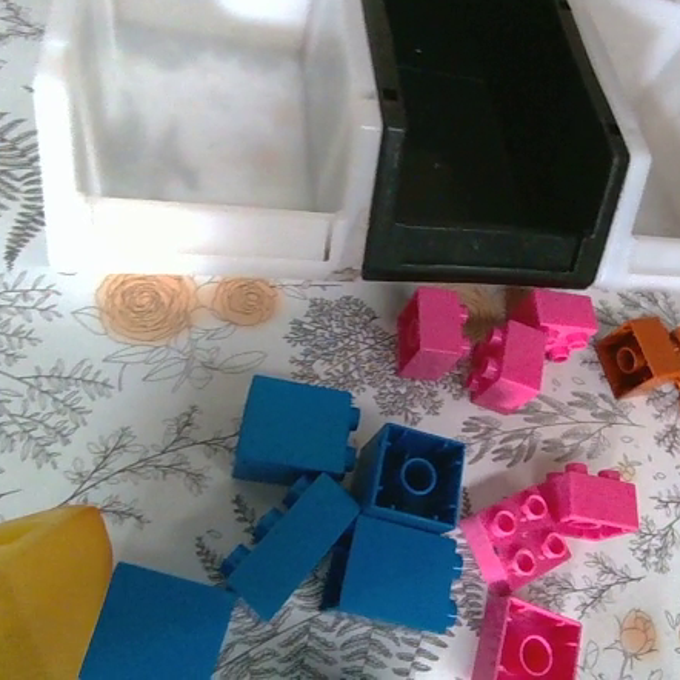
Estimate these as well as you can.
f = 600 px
**Suppose a straight sweep across the picture passes the pink brick near 431,342 and then the blue brick near 294,430. Does it end on the right or left side?**
Left.

**Would someone who claims the black container near 503,157 lies left of the image centre be mistaken?**
Yes.

**Would rotating the camera to the right push the black container near 503,157 further from the centre of view?**
No.

**On a slide of this picture viewed from its reverse side, which way from the pink brick near 431,342 is the blue brick near 294,430, right or left?**
Right.

